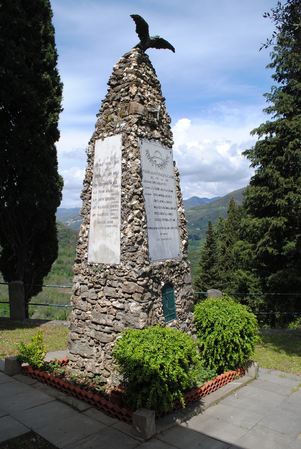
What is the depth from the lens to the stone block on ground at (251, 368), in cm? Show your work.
Opposite edges: (252, 360), (252, 377)
True size across the line of sight ≈ 31.5 cm
Apparent size = 377 - 360 = 17 px
Focal length ≈ 300 px
Depth = focal length · true size / apparent size = 300 · 31.5 / 17 = 555.9 cm
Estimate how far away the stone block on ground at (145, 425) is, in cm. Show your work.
Opposite edges: (144, 408), (144, 439)
True size across the line of sight ≈ 36.3 cm
Apparent size = 439 - 408 = 31 px
Depth = focal length · true size / apparent size = 300 · 36.3 / 31 = 351.3 cm
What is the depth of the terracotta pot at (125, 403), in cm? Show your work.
Opposite edges: (124, 395), (127, 410)
True size across the line of sight ≈ 20.1 cm
Apparent size = √((127 - 124)² + (410 - 395)²) = 15 px
Depth = focal length · true size / apparent size = 300 · 20.1 / 15 = 402.0 cm
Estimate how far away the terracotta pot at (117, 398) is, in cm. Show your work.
Opposite edges: (119, 389), (119, 406)
True size across the line of sight ≈ 23.9 cm
Apparent size = 406 - 389 = 17 px
Depth = focal length · true size / apparent size = 300 · 23.9 / 17 = 421.8 cm
